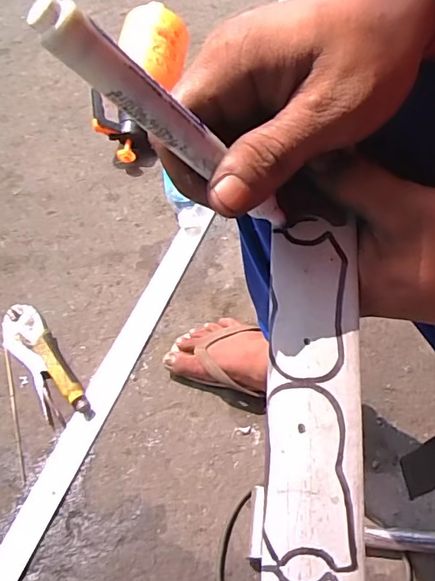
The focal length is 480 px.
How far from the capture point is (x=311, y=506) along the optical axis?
0.638 ft

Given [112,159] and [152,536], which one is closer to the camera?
[152,536]

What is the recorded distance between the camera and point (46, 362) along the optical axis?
0.667 m

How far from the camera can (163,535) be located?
1.845ft

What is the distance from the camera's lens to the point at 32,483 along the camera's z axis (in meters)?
0.597

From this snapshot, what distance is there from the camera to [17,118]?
1002mm

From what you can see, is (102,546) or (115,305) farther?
(115,305)

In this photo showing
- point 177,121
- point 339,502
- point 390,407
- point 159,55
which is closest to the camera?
point 177,121

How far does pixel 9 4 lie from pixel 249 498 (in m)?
1.333

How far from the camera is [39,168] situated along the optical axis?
919 mm

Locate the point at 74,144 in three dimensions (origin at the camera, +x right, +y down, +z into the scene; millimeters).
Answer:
(-284, -289, 956)

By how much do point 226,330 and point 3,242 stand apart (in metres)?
0.421

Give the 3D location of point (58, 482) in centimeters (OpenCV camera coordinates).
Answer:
(-19.5, 23.6, 59.6)

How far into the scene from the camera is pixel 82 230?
2.730ft

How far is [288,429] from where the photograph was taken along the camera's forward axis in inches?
8.02

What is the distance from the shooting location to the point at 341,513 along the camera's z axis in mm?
193

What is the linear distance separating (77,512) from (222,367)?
245mm

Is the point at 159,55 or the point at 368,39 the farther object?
the point at 159,55

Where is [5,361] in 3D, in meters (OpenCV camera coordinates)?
(-0.302, 0.101, 0.689)

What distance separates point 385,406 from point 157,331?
13.01 inches

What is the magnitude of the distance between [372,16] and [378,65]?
19mm

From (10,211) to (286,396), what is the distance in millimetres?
774

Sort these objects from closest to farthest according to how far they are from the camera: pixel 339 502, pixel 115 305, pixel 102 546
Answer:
pixel 339 502 → pixel 102 546 → pixel 115 305
